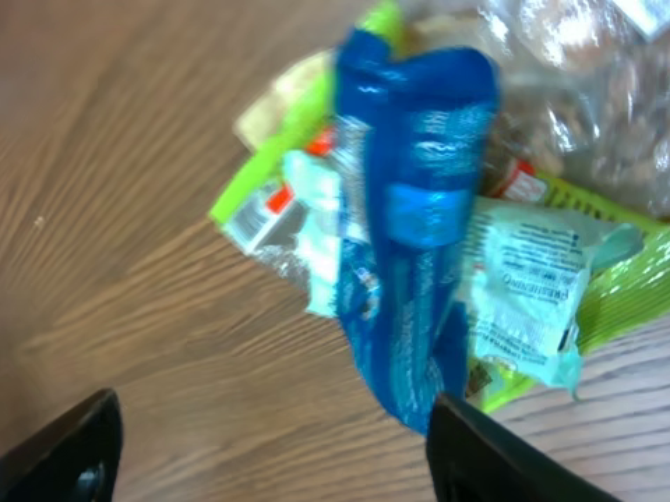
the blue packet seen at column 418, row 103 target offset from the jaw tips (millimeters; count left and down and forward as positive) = (-38, -57, 52)
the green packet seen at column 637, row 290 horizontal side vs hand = right
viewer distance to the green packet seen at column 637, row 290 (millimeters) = 176
